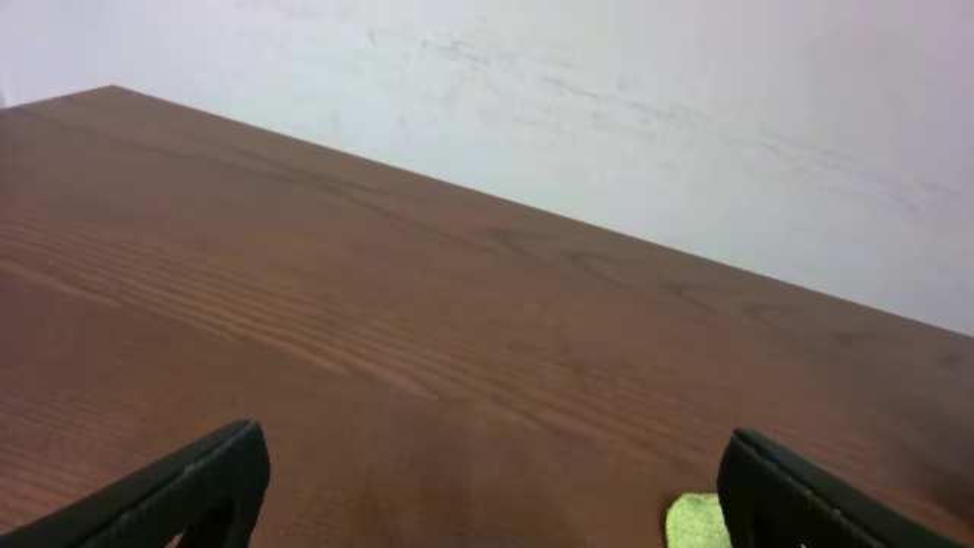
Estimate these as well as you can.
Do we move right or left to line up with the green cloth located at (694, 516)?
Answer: I'm going with right.
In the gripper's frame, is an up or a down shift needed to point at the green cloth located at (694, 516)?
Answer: You'd move down.
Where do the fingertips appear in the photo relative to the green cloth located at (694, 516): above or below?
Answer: In the photo, the fingertips are above the green cloth located at (694, 516).
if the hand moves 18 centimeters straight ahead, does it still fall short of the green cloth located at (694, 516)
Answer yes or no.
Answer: No
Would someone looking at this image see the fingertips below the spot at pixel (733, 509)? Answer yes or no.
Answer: No.
